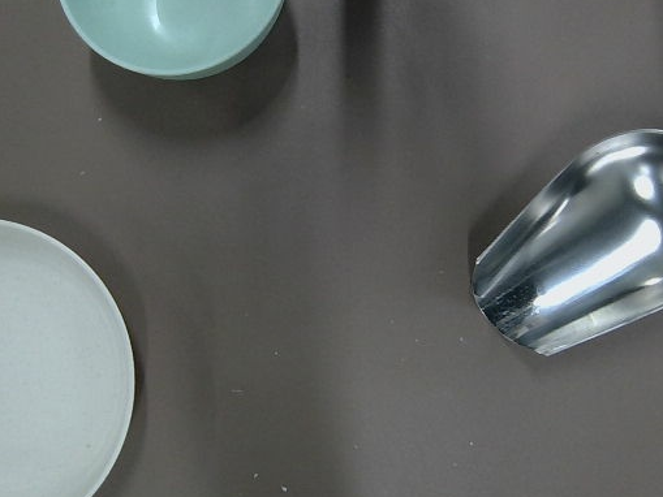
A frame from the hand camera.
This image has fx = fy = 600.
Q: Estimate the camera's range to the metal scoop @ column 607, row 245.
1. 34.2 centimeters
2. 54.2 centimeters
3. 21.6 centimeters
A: 1. 34.2 centimeters
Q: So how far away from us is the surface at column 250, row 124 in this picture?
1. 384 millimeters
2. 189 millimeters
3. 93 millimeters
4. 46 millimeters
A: 1. 384 millimeters
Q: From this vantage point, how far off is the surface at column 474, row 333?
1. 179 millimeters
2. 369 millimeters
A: 2. 369 millimeters
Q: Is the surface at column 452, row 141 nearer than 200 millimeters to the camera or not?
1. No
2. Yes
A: 1. No
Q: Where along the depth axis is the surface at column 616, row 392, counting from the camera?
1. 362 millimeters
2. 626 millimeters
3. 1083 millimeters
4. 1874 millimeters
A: 1. 362 millimeters
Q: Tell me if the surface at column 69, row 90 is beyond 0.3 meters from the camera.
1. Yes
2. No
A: 1. Yes
